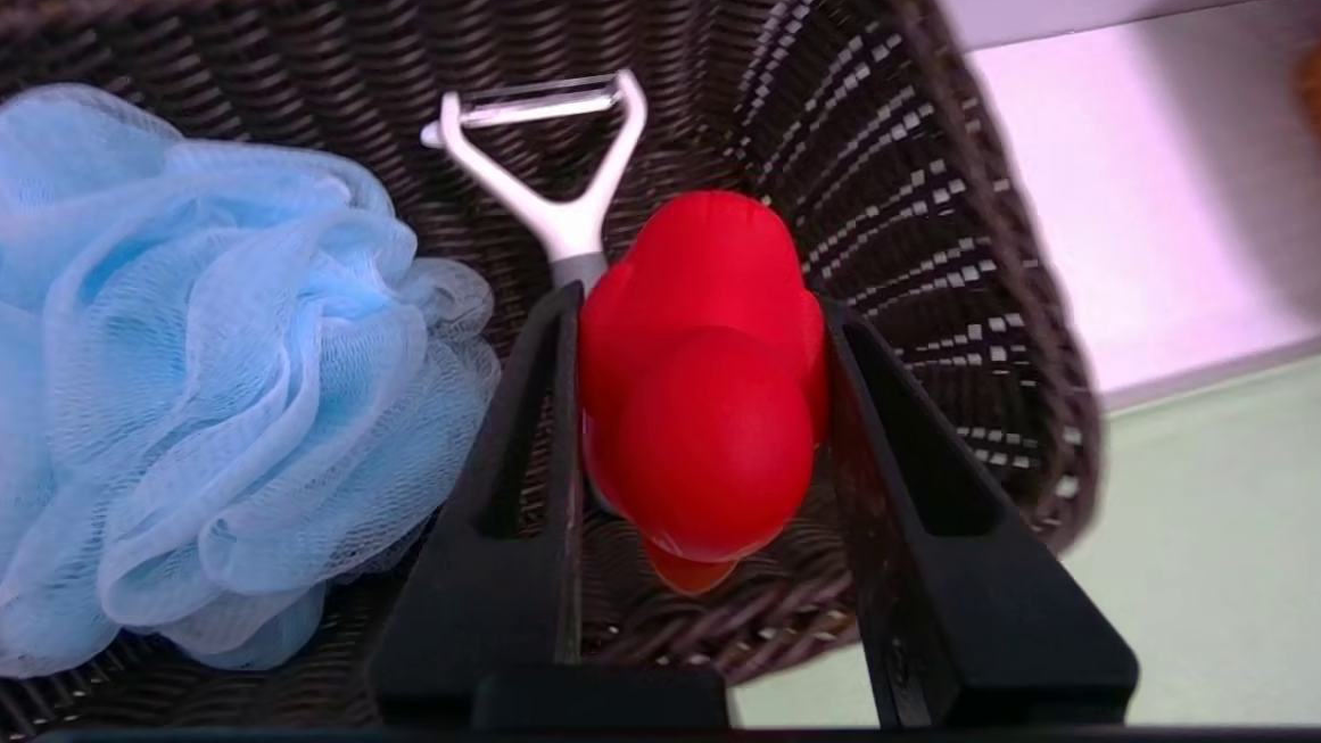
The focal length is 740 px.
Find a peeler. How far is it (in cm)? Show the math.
Location: (563, 223)
Edge pixels: (422, 131), (618, 185)
Span in pixels = sqrt((618 - 422)^2 + (185 - 131)^2) = 203 px
Real span: about 6.3 cm
Distance from the camera = focal length * real span / span in pixels = 740 * 6.3 / 203 = 23.0 cm
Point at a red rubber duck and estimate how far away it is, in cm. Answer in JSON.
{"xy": [706, 391], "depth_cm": 9.1}
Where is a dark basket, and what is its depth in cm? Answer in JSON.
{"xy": [300, 47], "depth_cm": 20.3}
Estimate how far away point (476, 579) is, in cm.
7.2
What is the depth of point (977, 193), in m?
0.19
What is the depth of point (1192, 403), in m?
0.29
